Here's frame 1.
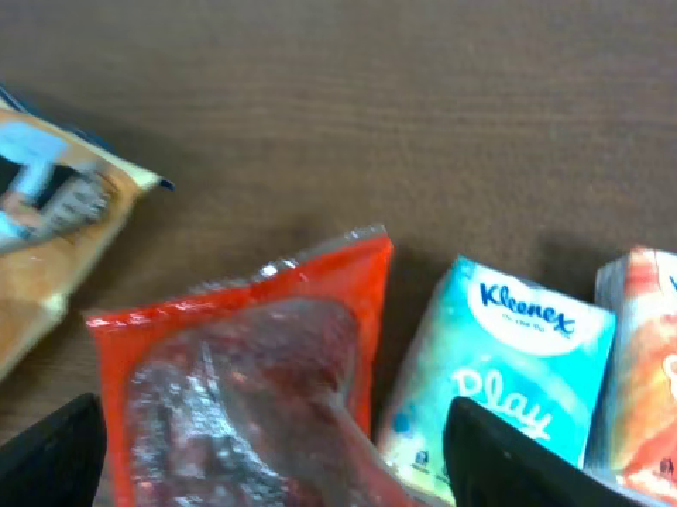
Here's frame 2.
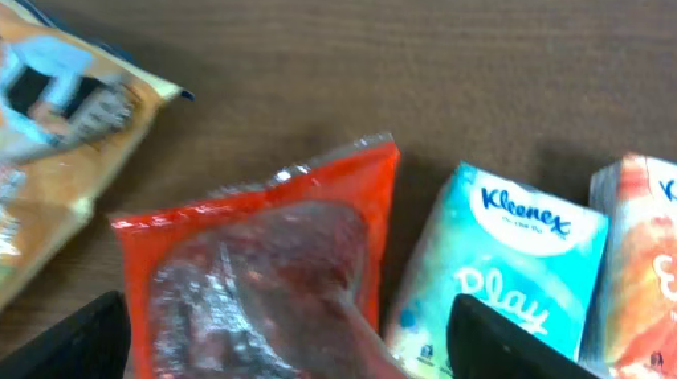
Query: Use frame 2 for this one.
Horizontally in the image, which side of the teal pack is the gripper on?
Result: Left.
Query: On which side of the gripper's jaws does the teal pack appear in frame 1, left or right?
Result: Right.
